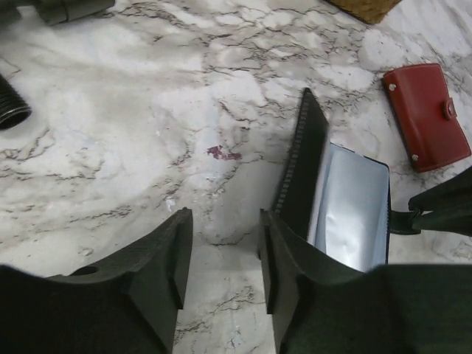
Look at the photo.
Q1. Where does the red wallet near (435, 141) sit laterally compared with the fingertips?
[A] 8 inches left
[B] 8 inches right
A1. B

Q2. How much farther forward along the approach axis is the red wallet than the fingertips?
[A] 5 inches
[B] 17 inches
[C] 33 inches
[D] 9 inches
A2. A

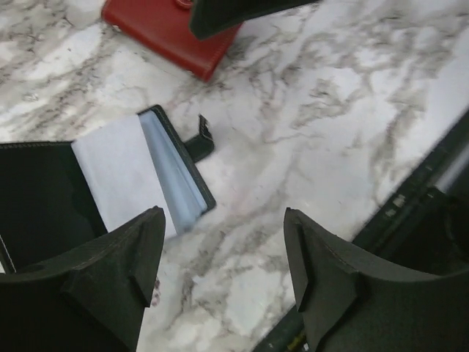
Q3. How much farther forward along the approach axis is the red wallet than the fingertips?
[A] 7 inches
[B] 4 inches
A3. A

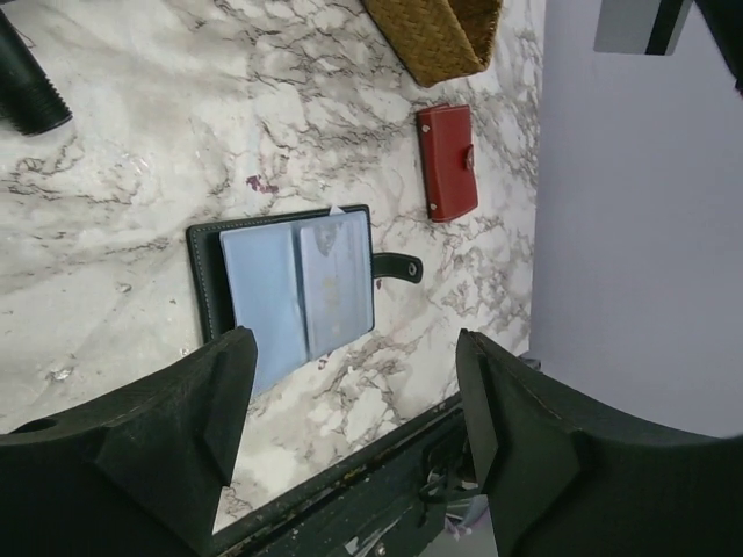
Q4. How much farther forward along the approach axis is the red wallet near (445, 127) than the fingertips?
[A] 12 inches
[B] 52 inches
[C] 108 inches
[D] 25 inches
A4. A

